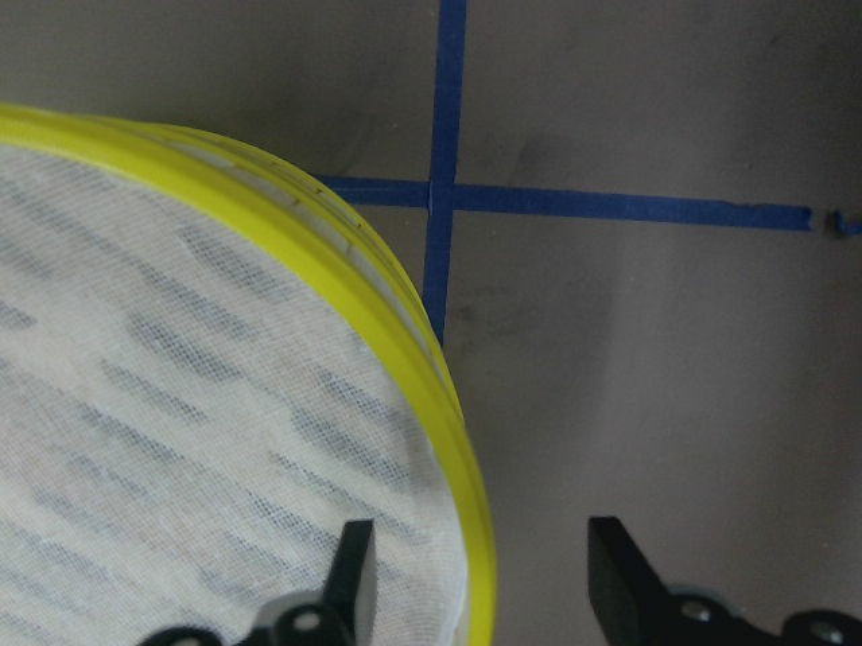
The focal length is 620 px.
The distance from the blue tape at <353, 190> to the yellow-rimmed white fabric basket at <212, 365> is one hundred one millimetres.
